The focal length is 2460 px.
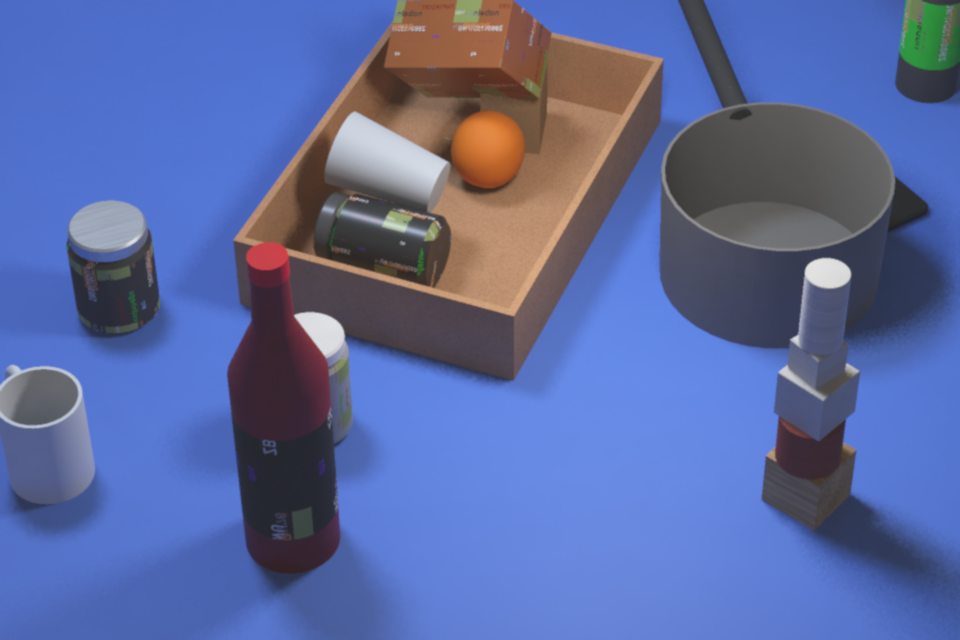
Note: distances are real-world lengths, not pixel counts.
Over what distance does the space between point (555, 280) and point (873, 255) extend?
10.79 inches

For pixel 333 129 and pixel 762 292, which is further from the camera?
pixel 333 129

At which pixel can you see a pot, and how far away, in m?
[766, 202], 2.254 m

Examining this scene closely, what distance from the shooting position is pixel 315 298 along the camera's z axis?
83.57 inches

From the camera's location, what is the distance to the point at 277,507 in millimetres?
1884

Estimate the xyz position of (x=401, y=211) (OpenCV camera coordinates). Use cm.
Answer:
(-6.9, -9.5, 214.7)

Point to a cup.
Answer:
(385, 165)

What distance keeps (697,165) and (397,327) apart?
0.32 m

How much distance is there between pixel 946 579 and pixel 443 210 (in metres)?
0.60

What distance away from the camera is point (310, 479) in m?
1.87

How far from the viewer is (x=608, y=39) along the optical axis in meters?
2.45

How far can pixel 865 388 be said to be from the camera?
208.2cm

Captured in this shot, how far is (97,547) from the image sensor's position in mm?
1959

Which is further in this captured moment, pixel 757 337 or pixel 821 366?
pixel 757 337

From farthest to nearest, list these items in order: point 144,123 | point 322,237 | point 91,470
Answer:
point 144,123 → point 322,237 → point 91,470

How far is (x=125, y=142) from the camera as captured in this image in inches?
91.87

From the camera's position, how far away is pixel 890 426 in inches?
80.66

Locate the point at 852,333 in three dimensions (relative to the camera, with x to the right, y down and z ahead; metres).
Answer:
(0.323, 0.012, 2.131)

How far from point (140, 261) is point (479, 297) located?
0.982ft
